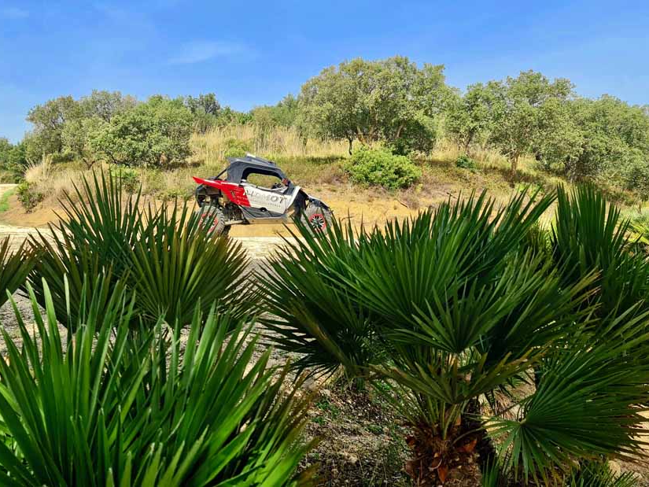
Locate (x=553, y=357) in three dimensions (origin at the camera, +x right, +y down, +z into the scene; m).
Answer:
(0.95, 0.48, 1.97)

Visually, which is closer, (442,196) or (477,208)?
(477,208)

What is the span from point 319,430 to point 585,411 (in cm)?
193

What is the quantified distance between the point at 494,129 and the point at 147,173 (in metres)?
13.8

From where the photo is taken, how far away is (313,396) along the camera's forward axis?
116cm

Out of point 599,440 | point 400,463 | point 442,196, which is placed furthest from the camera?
point 442,196

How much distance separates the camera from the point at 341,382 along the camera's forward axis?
150 inches

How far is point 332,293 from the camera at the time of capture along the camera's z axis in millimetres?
2085

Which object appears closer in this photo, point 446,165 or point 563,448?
point 563,448

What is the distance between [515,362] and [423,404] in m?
0.74

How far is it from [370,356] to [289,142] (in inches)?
761

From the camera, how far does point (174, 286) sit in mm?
2148

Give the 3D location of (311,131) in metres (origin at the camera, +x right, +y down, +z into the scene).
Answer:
(-0.60, -4.75, 19.13)

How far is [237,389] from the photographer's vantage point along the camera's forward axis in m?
1.04

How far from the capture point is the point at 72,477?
2.94ft

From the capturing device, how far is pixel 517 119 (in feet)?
60.3

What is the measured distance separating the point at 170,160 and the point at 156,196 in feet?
15.7

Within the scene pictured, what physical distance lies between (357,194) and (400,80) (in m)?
5.34

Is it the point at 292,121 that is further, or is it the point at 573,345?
the point at 292,121

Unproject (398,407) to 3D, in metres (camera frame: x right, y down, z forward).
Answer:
(0.32, 0.73, 2.03)

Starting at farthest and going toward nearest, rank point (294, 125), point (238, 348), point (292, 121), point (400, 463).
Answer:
point (292, 121) > point (294, 125) > point (400, 463) > point (238, 348)

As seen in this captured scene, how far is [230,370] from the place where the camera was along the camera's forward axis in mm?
1111

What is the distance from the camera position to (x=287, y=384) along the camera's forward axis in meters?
3.46
